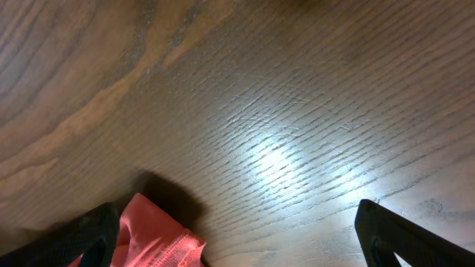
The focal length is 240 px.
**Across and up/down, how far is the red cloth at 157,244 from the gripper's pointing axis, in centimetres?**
6.0 to the left, 8.3 down

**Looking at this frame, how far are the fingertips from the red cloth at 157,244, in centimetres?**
11.8

